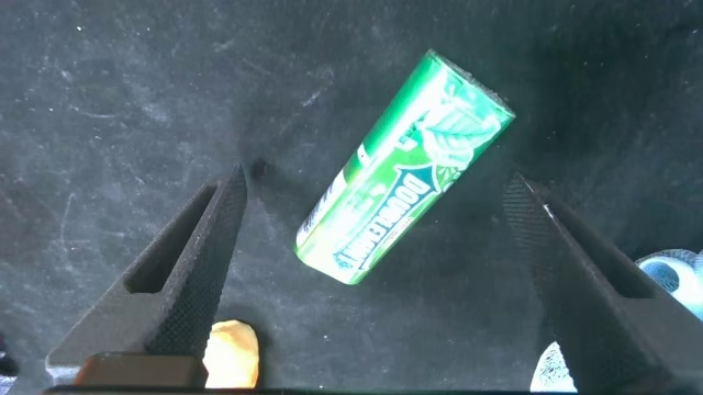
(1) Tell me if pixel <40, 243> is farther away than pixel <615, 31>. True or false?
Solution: True
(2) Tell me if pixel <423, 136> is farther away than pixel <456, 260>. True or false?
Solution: False
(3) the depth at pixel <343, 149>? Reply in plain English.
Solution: Approximately 12.1 cm.
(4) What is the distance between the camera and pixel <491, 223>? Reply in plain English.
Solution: Roughly 13.5 cm.
